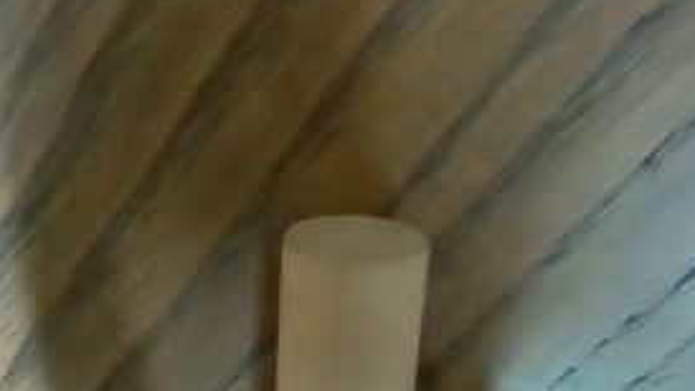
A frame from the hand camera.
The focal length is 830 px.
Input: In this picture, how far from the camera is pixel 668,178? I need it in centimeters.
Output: Roughly 9 cm
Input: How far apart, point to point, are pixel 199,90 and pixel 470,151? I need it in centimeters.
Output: Roughly 3 cm
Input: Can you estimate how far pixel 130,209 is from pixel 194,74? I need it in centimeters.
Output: Roughly 2 cm
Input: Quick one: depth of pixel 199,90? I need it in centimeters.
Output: Roughly 9 cm
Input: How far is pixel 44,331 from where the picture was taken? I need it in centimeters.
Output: Roughly 10 cm
